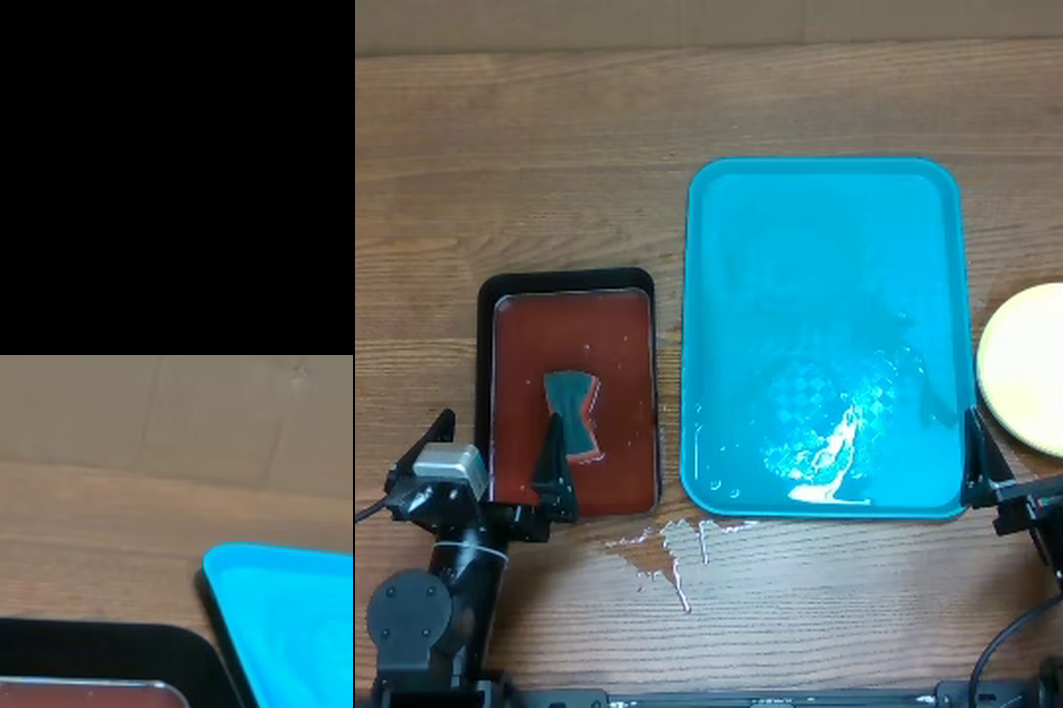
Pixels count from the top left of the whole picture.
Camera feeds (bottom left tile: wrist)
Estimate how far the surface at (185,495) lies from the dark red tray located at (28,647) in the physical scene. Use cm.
Somewhere around 33 centimetres.
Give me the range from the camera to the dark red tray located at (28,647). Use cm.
Close to 32 centimetres.
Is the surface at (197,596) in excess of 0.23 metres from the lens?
Yes
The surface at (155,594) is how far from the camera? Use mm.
447 millimetres, roughly.
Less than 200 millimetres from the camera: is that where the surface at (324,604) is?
No
